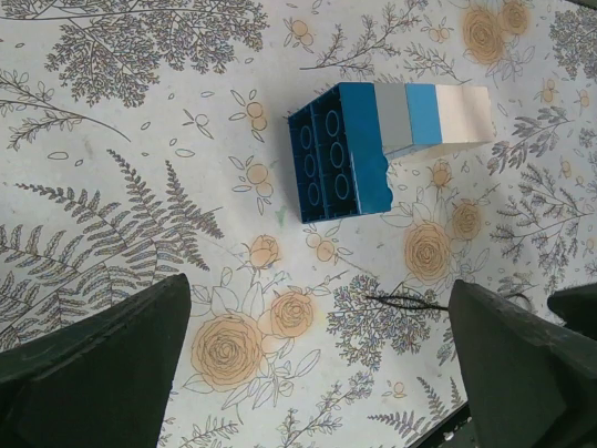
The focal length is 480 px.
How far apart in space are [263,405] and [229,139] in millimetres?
149

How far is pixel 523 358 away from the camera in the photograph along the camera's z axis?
0.307 feet

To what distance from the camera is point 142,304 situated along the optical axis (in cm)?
11.9

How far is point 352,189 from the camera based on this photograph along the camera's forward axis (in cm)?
23.0

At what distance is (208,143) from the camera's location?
0.864 feet

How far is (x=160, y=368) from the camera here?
12.5cm

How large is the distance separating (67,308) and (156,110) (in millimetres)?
108

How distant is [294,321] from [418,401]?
0.106 meters

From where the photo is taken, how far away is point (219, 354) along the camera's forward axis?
25.7cm

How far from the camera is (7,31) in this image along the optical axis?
229 millimetres

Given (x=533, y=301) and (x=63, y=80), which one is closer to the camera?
(x=63, y=80)

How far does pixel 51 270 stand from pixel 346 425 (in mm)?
184

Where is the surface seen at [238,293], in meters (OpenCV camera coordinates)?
(-0.033, 0.038, 0.264)

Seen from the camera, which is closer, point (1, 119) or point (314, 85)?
point (1, 119)

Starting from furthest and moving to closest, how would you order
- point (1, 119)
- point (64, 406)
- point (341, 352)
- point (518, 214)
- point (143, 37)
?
point (518, 214), point (341, 352), point (143, 37), point (1, 119), point (64, 406)

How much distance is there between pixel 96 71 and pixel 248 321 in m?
0.150

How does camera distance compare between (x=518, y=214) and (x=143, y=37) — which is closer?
(x=143, y=37)

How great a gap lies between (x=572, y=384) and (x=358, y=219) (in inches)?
8.87

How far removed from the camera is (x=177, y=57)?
26.0 cm

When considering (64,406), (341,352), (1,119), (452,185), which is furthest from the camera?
(452,185)

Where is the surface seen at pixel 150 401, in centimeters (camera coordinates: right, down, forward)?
(-3.6, 4.4, 11.8)

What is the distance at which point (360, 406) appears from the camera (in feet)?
0.947

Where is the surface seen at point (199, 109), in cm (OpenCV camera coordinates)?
(-5.3, -6.2, 26.3)
